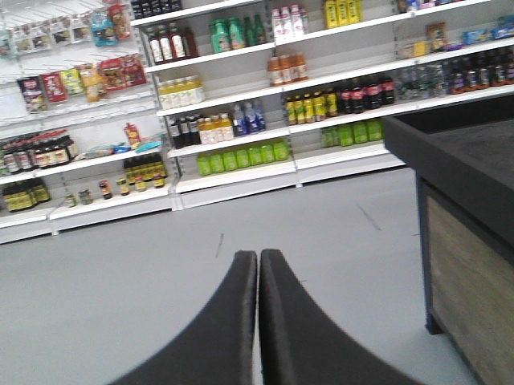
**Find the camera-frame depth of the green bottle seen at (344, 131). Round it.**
That's 297 centimetres.

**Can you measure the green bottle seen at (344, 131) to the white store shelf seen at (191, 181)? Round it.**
My estimate is 120 centimetres.

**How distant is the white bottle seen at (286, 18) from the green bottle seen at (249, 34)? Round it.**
29 centimetres

